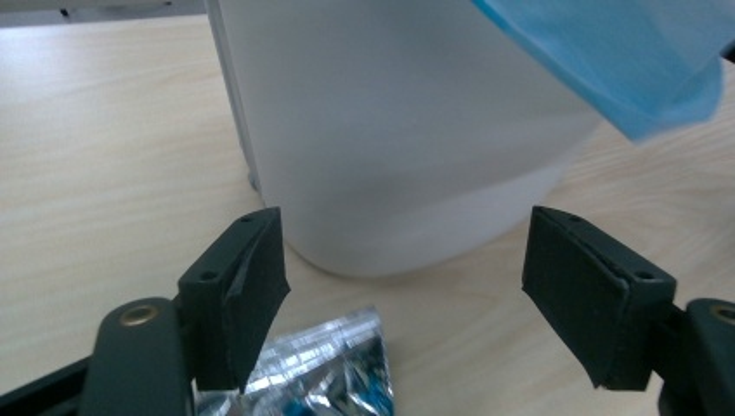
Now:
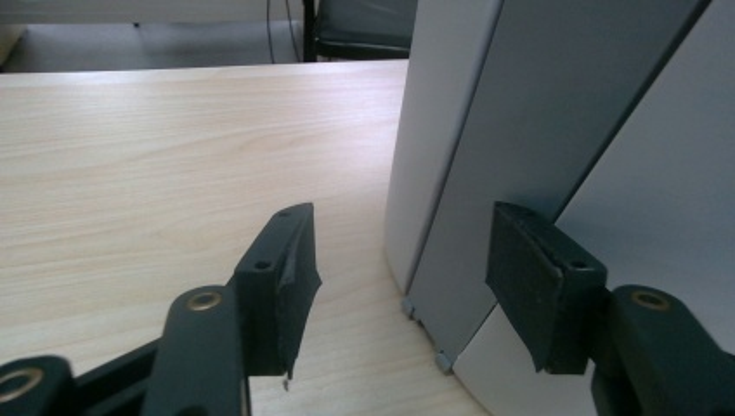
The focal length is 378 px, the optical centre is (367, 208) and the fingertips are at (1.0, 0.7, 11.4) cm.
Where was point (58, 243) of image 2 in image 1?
out of view
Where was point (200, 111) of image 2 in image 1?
[122, 55]
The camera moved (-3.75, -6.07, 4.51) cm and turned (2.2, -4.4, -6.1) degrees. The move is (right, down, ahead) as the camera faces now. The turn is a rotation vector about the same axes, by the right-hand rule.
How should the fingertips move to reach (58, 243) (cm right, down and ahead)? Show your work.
In image 1: out of view, so can't triangulate
Depth ≈ 19.6 cm
Right of the camera ≈ -16.3 cm
Down from the camera ≈ 1.8 cm
From the fingertips = (right, down, depth) - fingertips = (-16.3, 1.8, 19.6) - (1.0, 0.7, 11.4) = (-17.3, 1.1, 8.2) cm
Is that point where the fingertips would close? no
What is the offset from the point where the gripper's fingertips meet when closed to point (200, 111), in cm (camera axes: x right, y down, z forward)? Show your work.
In image 1: (122, 55)
Lens distortion: small
Without the rotation = (122, 55) rotated by (-2.2, 4.4, 6.1) degrees = (180, 56)
Disparity in y = 56 - 111 = -55 px
Pixels from centre = 56 - 208 = -152 px
Depth = (focal length · move down - pixels from centre · move ahead) / disparity = (378 · (-6.07) - (-152) · 4.51) / (-55) = (-2294.46 - (-685.52)) / (-55) = -1608.94 / (-55) = 29.3 cm
Right of the camera = (x - centre x) · depth / focal length = (200 - 367) · 29.3 / 378 = -12.9 cm
Down from the camera = (y - centre y) · depth / focal length = (111 - 208) · 29.3 / 378 = -7.5 cm
From the fingertips = (right, down, depth) - fingertips = (-12.9, -7.5, 29.3) - (1.0, 0.7, 11.4) = (-13.9, -8.2, 17.9) cm
Is that point where the fingertips would close? no
